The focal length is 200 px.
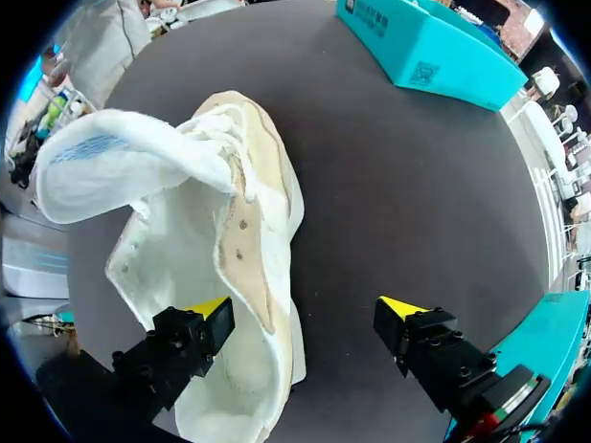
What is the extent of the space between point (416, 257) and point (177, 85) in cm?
43.7

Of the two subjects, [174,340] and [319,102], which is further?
[319,102]

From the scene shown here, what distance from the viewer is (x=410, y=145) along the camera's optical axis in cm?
20.1

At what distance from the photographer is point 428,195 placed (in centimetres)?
18.7

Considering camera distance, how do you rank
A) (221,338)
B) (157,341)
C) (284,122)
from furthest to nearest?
(284,122)
(221,338)
(157,341)

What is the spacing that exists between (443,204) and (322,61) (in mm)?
271

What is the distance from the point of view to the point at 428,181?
190 millimetres

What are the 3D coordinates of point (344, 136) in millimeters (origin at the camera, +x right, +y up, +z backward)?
(53, 95, -206)

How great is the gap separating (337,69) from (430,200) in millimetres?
230

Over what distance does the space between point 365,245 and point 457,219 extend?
4.91 inches

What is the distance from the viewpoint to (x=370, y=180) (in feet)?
0.632

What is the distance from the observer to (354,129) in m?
0.208

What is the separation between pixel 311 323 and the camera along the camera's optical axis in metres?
0.164

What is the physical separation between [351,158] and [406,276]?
0.133 meters

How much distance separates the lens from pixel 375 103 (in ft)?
0.714

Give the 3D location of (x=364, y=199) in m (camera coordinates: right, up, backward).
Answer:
(0.067, 0.022, -0.188)

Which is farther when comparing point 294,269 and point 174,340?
point 294,269

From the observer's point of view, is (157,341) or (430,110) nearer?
(157,341)

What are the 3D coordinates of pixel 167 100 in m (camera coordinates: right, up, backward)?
(-0.217, 0.202, -0.242)

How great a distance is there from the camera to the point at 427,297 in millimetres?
162

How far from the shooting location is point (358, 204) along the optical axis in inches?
7.38

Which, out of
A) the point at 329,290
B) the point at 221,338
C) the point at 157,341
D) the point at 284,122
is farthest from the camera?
the point at 284,122

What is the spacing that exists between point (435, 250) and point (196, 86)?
1.313 ft
